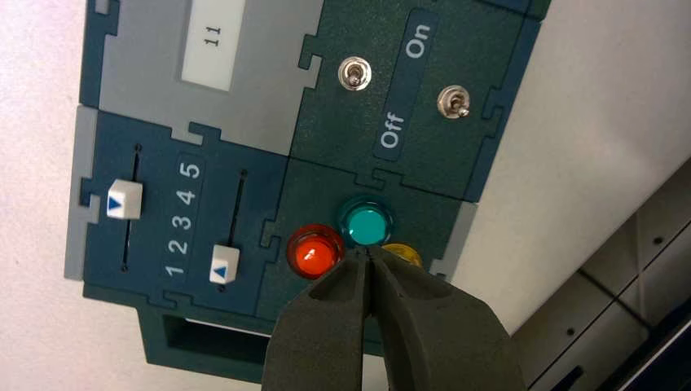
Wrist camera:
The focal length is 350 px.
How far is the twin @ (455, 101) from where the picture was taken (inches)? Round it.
The depth is 7 inches.

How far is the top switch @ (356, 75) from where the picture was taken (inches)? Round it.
The depth is 7 inches.

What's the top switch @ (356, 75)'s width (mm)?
Probably around 17 millimeters.

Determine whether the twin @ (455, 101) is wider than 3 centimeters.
no

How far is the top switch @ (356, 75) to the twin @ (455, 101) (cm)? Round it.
Roughly 5 centimeters in a straight line.

